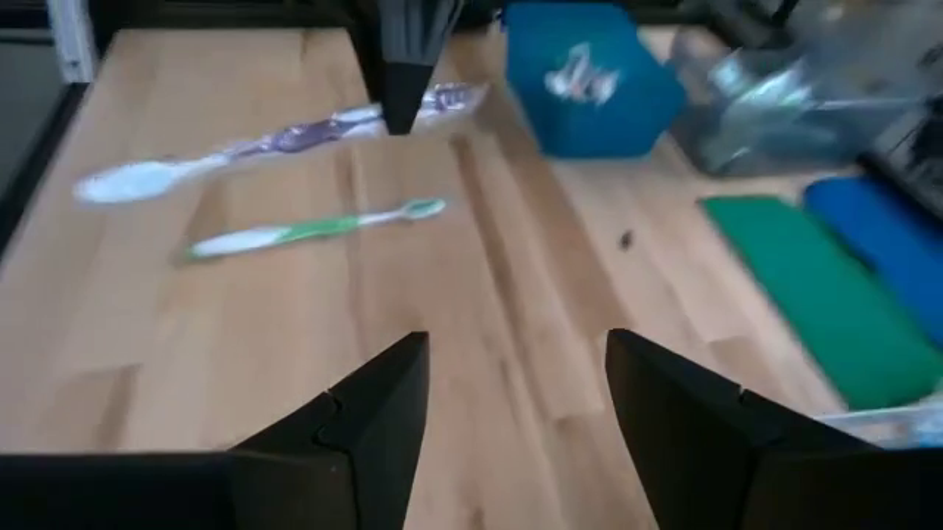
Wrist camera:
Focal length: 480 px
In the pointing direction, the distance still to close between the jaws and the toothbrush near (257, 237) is 231 mm.
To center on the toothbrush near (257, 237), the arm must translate left.
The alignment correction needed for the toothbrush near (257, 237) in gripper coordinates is 172 mm left and 46 mm down.
